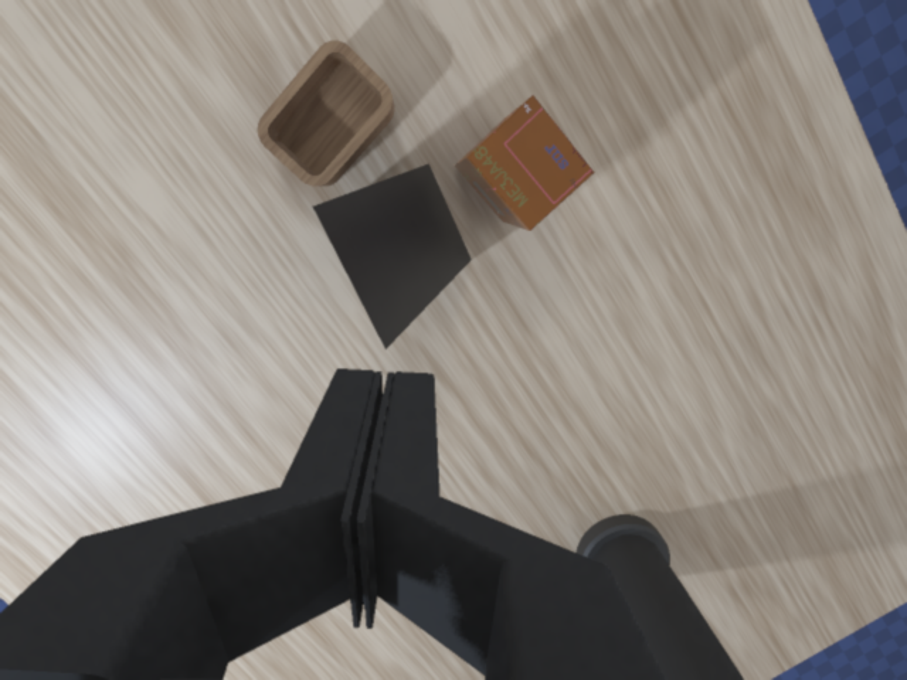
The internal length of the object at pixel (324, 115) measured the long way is 7.8 cm.
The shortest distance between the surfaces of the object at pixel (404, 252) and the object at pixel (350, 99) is 1.8 cm.
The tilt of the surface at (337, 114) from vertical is 90°.
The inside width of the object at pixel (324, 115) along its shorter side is 4.8 cm.
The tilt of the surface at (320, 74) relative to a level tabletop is 87°.
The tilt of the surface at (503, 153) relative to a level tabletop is 0°.
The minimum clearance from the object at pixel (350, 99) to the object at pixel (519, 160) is 6.1 cm.
